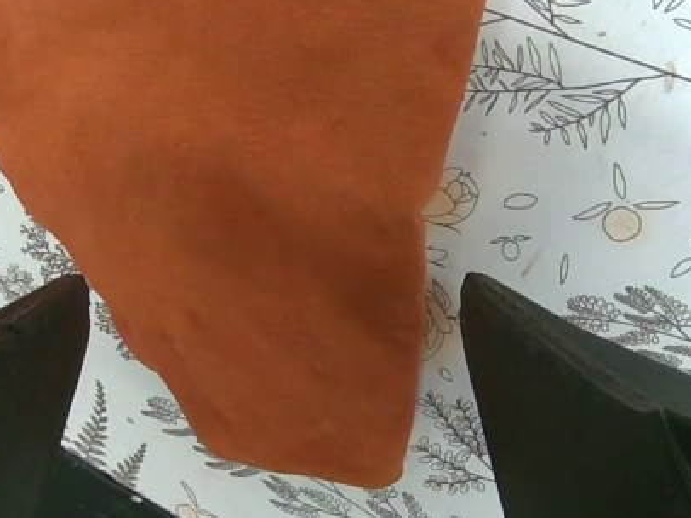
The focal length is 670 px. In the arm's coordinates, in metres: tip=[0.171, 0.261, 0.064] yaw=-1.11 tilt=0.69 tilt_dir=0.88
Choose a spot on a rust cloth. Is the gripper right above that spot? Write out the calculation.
Rust cloth: pixel (201, 9)
Going straight down, the gripper lands at: (322, 239)
Error right in the picture ≈ -0.036 m
Error up in the picture ≈ 0.063 m
Picture right, in the arm's axes = (cos(yaw), sin(yaw)) = (cos(-1.11), sin(-1.11)) = (0.445, -0.896)
Picture up, in the arm's axes = (-sin(yaw), cos(yaw)) = (0.896, 0.445)
Move = error right × picture right + error up × picture up = -0.036 × (0.445, -0.896) + 0.063 × (0.896, 0.445) = (0.040, 0.060) m
Target = tip + move = (0.171, 0.261) + (0.040, 0.060) = (0.211, 0.321) m
Length of the move = √(0.040² + 0.060²) = 0.072 m
Lined up (within 0.02 m)? 0.072 ≥ 0.02, so no
